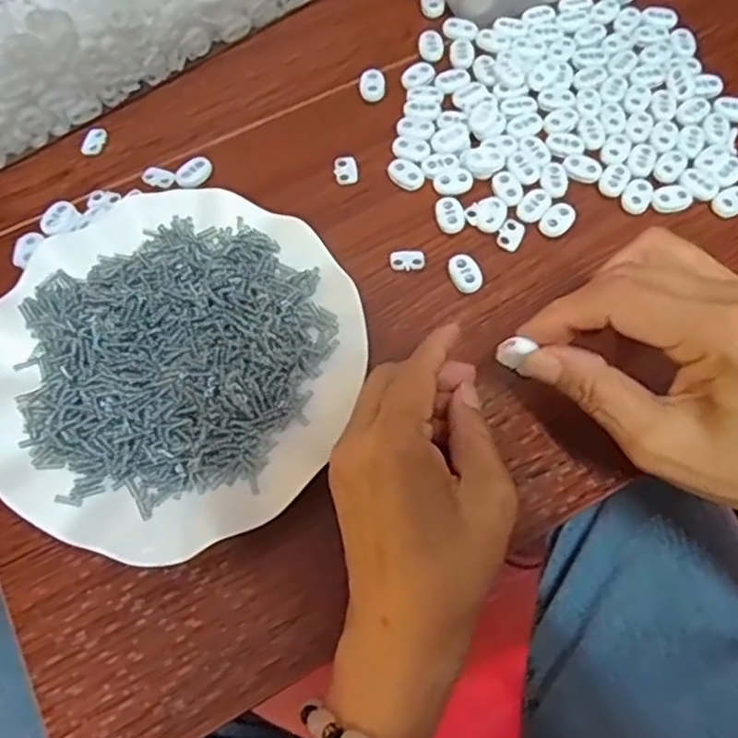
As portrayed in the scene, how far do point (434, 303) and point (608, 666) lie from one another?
24.7cm

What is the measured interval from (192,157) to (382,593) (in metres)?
0.28

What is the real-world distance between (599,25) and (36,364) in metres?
0.39

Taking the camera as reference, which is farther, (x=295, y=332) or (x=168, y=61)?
(x=168, y=61)

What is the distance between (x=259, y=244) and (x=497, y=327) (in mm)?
133

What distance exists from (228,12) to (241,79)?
0.129ft

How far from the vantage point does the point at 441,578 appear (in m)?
0.25

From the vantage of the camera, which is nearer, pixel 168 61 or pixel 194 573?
pixel 194 573

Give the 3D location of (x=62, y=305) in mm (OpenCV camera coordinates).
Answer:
(-155, -32, 339)

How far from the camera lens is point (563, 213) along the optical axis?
373mm

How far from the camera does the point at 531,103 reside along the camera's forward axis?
403mm

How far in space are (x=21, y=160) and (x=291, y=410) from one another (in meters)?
0.24

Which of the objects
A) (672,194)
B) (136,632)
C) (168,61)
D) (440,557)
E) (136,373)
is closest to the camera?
(440,557)

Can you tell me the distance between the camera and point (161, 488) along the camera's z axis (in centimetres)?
30.7

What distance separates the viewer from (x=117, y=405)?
1.053ft

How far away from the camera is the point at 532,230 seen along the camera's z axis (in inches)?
14.68

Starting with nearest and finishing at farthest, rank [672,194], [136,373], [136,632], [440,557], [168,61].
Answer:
[440,557]
[136,632]
[136,373]
[672,194]
[168,61]

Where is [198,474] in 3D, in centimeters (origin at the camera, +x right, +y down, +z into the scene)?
(-7.8, 4.8, 30.8)

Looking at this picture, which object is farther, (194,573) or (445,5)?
(445,5)

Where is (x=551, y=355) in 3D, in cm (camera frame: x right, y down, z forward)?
(7.4, -0.5, 27.3)

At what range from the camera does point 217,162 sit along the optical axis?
39.6 cm

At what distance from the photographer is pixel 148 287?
343 mm

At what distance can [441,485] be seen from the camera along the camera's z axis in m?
0.26
